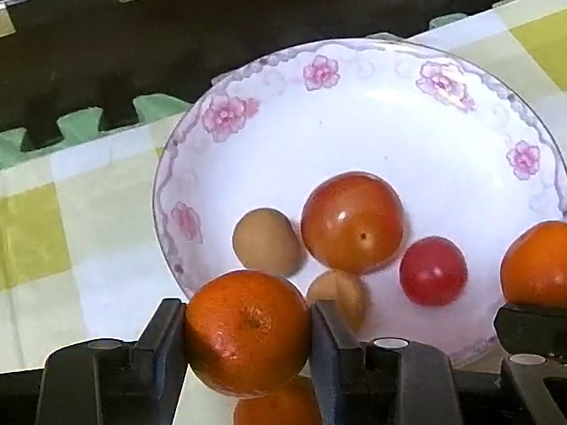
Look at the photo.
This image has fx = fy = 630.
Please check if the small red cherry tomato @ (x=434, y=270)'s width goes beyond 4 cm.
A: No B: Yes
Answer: A: No
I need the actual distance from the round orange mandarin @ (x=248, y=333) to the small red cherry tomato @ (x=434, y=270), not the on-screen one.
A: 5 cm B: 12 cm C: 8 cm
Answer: B: 12 cm
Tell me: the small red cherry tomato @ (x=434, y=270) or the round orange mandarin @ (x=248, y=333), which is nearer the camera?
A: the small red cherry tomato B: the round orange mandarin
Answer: B: the round orange mandarin
